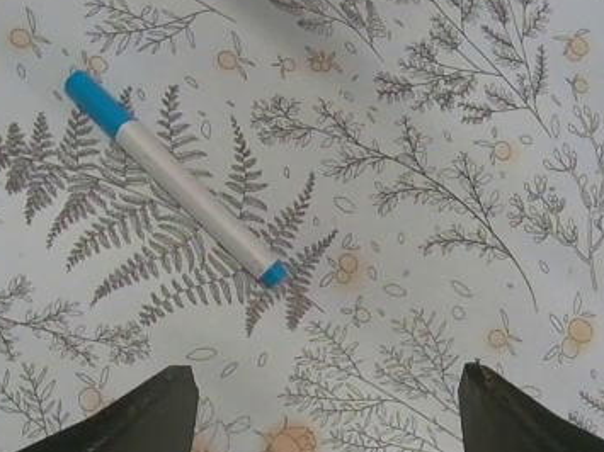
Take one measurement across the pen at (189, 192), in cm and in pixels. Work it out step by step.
Actual size ≈ 12.4 cm
Endpoints: (70, 75), (280, 281)
Apparent size = √((280 − 70)² + (281 − 75)²) = 294 px
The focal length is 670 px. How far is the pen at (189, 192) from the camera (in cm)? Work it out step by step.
Depth = focal length × actual size / apparent size = 670 × 12.4 / 294 = 28.3 cm
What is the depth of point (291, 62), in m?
0.30
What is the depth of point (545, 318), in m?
0.32
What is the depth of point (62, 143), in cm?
28.5
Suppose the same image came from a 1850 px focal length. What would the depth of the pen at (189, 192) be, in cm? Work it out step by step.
Depth = focal length × actual size / apparent size = 1850 × 12.4 / 294 = 78.0 cm
